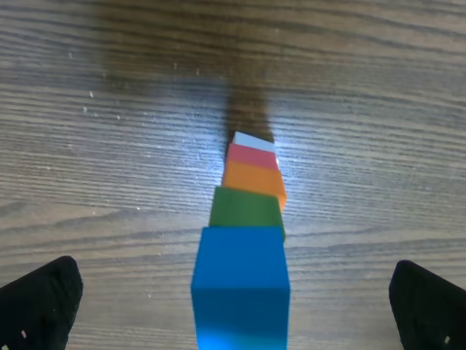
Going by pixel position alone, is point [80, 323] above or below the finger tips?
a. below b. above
a
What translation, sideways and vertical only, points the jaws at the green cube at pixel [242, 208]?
2 mm right, 7 mm up
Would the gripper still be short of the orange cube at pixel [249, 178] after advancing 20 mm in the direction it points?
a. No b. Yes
b
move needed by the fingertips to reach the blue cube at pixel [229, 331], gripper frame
1 mm left, 6 mm down, 15 mm back
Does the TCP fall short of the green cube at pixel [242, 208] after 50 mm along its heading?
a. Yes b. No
b
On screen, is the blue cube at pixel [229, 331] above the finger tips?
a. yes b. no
b
